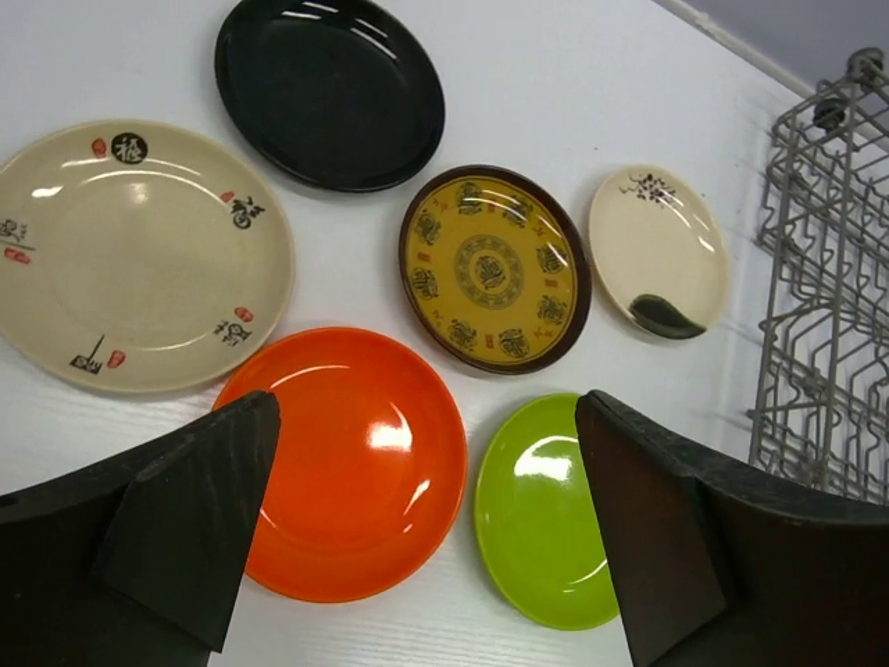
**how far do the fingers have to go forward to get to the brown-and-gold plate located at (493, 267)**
19.9 centimeters

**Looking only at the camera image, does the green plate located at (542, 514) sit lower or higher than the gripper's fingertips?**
lower

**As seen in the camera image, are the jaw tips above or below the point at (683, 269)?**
below

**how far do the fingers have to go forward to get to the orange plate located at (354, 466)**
6.1 centimeters

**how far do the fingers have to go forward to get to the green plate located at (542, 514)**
5.4 centimeters

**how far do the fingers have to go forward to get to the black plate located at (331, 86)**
27.1 centimeters

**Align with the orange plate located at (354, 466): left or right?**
left

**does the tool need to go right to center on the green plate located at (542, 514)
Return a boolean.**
true

